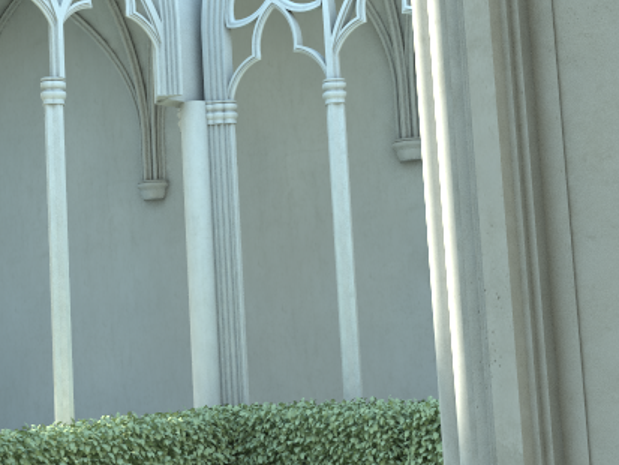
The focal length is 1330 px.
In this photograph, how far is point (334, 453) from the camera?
11669 millimetres

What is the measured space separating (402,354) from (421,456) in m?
6.39

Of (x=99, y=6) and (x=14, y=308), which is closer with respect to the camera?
(x=99, y=6)

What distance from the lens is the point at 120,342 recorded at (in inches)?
807

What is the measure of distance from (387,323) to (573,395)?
15555mm

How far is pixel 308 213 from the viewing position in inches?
727

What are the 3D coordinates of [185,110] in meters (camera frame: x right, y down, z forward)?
(-1.30, -1.28, 13.87)

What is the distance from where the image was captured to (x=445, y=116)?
7.89ft

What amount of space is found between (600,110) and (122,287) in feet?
61.5

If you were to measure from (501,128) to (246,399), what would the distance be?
11735mm

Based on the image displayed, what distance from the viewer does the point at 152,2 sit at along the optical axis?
13.4 metres

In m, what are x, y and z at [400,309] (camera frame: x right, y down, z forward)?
(1.20, 1.01, 17.51)

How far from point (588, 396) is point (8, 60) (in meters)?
21.1

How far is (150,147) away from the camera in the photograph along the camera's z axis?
20.1 metres

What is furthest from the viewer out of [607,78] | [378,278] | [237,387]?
[378,278]

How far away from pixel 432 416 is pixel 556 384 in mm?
9160

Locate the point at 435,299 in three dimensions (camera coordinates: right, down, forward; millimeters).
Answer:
(240, 126, 2531)

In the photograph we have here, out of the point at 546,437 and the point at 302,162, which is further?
the point at 302,162

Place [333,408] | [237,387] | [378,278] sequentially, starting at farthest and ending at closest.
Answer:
[378,278] > [237,387] > [333,408]

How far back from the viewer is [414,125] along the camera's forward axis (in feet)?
56.8

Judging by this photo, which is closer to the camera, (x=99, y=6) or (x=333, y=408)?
(x=333, y=408)

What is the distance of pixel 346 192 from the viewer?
13020 mm

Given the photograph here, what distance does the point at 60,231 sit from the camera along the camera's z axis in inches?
480
